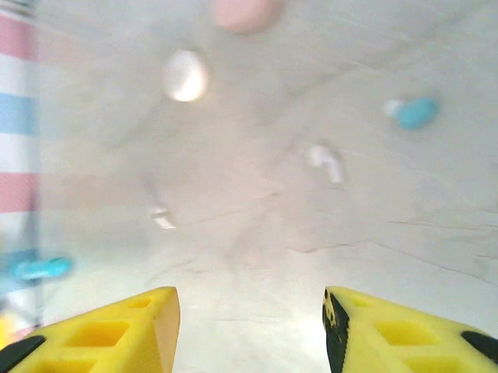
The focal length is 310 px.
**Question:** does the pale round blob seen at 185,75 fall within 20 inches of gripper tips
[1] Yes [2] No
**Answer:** [1]

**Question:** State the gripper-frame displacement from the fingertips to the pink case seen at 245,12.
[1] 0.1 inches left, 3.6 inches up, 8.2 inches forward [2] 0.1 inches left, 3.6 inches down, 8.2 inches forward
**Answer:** [1]

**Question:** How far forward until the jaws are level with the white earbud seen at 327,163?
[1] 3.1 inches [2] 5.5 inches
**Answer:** [2]

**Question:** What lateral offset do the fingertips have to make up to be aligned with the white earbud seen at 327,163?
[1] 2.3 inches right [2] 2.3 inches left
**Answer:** [1]

